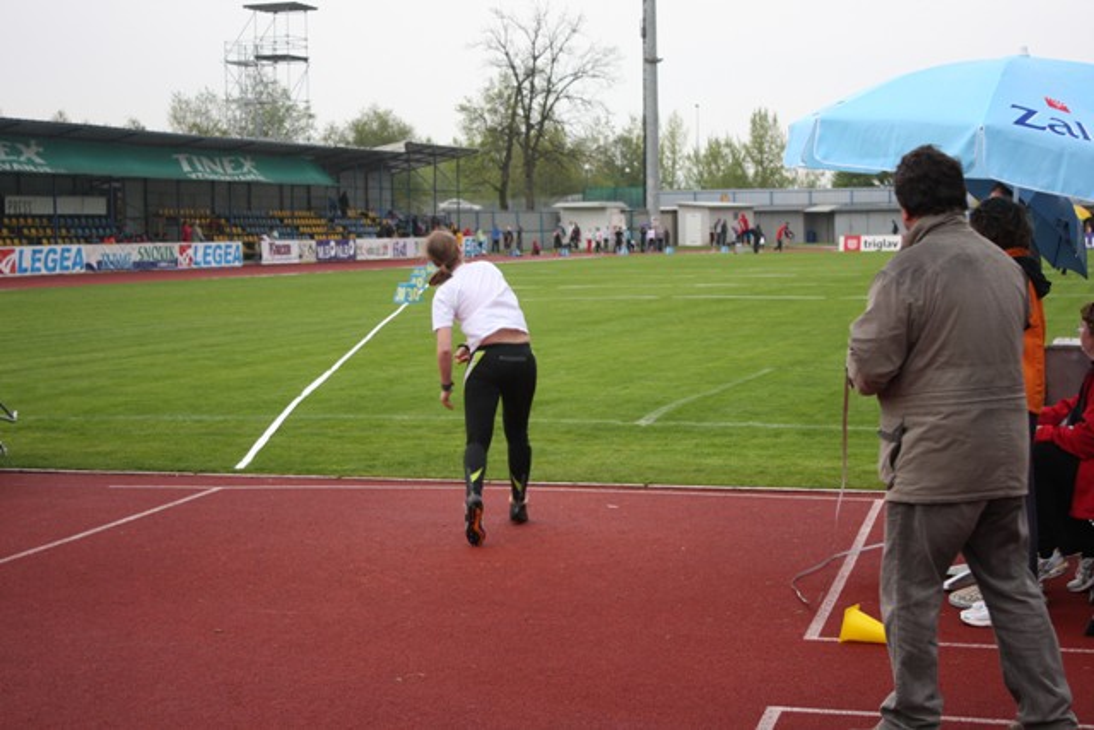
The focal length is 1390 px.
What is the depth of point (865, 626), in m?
6.344
